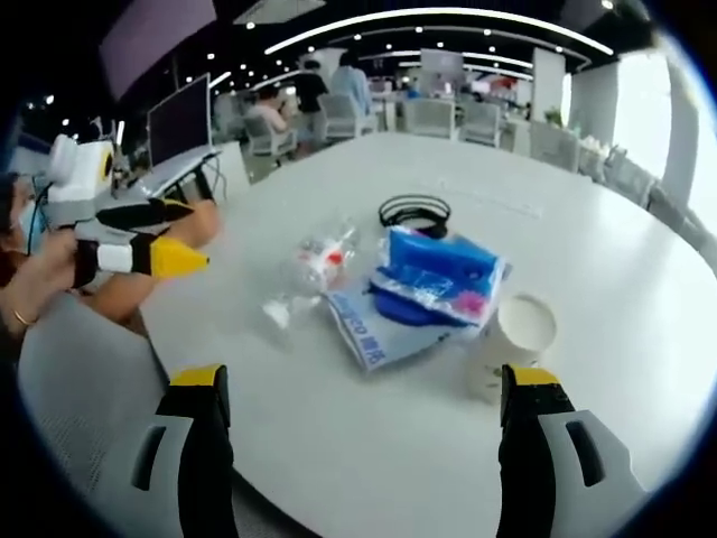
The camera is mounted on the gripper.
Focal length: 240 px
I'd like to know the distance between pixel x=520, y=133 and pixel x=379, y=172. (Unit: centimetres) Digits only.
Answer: 265.4
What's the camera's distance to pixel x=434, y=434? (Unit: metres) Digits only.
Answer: 0.152
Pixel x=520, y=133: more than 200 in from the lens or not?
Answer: no
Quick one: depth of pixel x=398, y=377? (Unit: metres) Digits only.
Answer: 0.198
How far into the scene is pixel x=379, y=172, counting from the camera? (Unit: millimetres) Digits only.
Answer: 591
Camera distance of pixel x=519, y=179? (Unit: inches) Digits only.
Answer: 21.3
